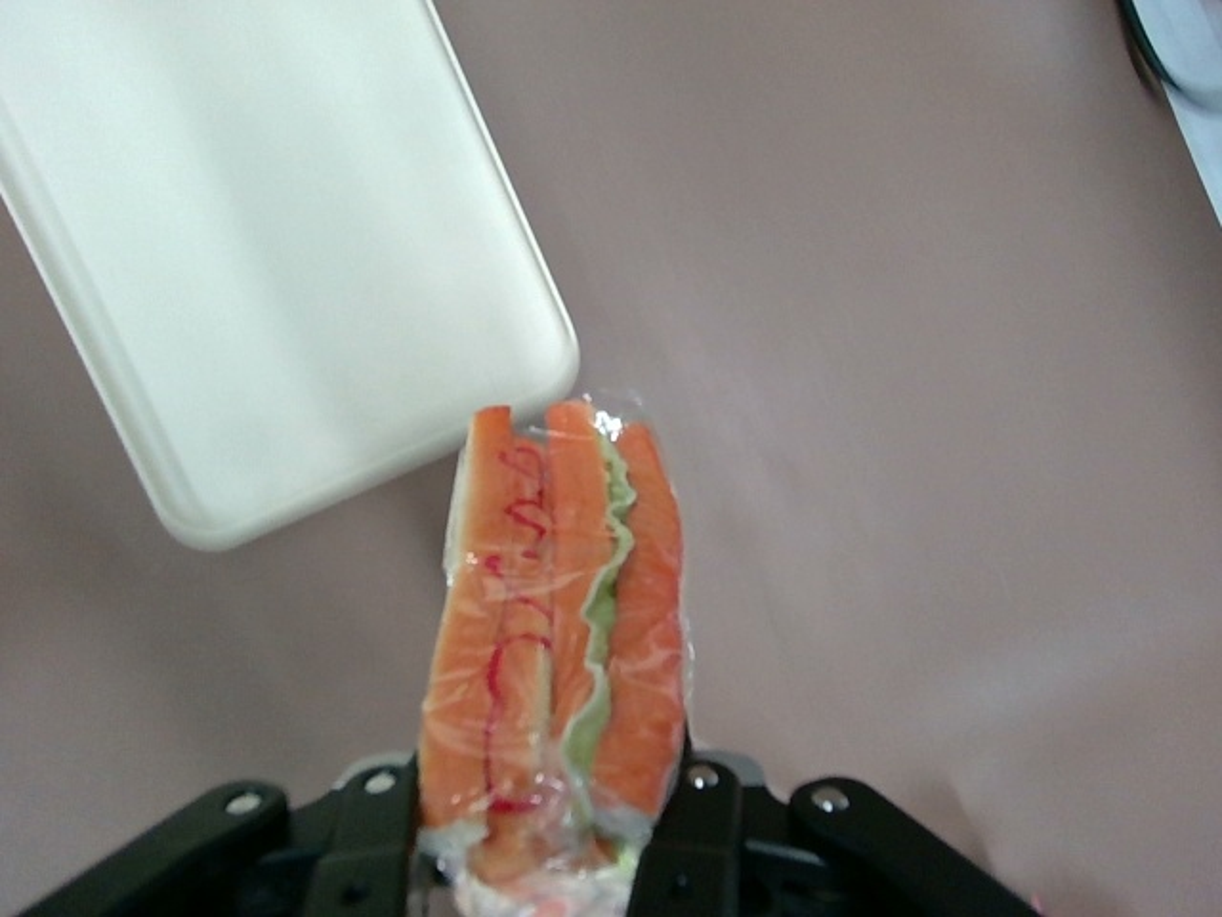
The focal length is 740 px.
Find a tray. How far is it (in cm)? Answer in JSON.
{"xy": [289, 249], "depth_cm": 42.7}
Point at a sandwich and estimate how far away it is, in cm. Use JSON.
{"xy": [558, 631], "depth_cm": 13.5}
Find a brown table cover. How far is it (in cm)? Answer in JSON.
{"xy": [917, 383], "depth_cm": 43.8}
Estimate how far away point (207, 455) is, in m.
0.438
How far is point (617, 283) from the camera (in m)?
0.432
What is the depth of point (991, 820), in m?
0.462
